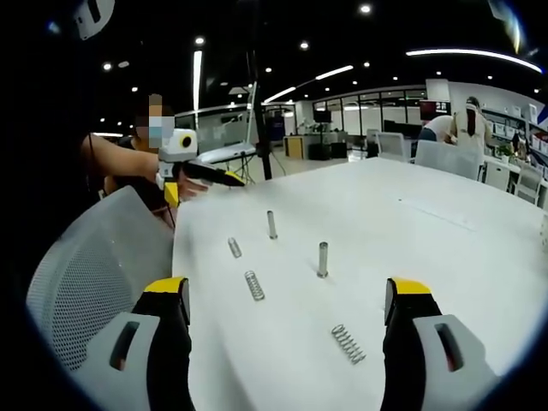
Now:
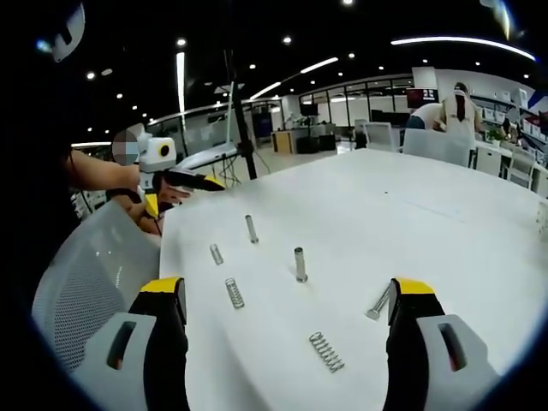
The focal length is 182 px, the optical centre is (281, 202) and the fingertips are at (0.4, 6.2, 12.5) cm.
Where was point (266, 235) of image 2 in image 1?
[286, 232]
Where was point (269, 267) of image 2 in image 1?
[289, 262]
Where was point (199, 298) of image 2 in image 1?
[216, 291]
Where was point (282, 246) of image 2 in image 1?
[303, 242]
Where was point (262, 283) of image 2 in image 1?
[282, 277]
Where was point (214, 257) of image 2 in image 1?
[232, 250]
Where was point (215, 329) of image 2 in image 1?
[232, 321]
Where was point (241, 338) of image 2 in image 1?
[260, 331]
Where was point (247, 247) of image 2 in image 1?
[265, 243]
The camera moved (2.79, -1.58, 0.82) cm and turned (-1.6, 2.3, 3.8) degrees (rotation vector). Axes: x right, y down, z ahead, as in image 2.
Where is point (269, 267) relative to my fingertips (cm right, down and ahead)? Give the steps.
In image 1: (289, 262)
Lens distortion: too large to triangulate
Depth by eye ≈ 28.8 cm
Right of the camera ≈ -2.0 cm
Down from the camera ≈ 10.9 cm
From the fingertips = (right, down, depth) - fingertips = (-2.0, 10.9, 28.8) - (0.4, 6.2, 12.5) = (-2.4, 4.7, 16.3) cm
Between the fingers? no
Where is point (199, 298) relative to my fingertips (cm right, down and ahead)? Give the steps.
In image 1: (216, 291)
Lens distortion: too large to triangulate
Depth by eye ≈ 23.4 cm
Right of the camera ≈ -12.7 cm
Down from the camera ≈ 15.0 cm
From the fingertips = (right, down, depth) - fingertips = (-12.7, 15.0, 23.4) - (0.4, 6.2, 12.5) = (-13.1, 8.8, 10.9) cm
Between the fingers? no
